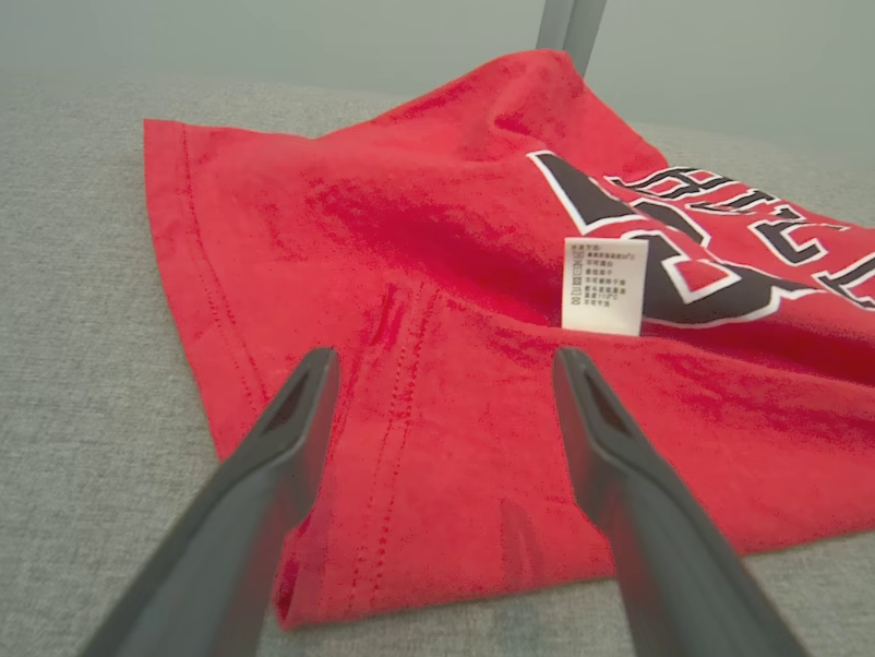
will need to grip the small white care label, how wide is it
1.0 in
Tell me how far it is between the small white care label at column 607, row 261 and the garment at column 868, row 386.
It's about 3.7 in.
